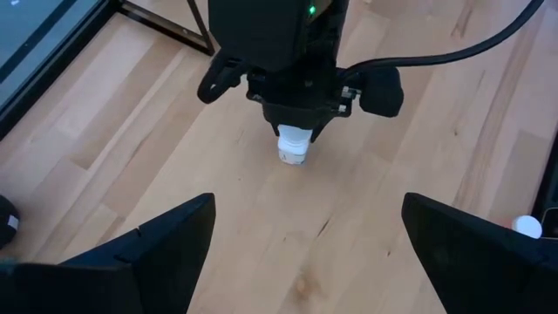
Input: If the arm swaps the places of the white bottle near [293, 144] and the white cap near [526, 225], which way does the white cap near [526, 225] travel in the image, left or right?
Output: left
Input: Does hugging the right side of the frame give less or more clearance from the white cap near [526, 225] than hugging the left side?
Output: less
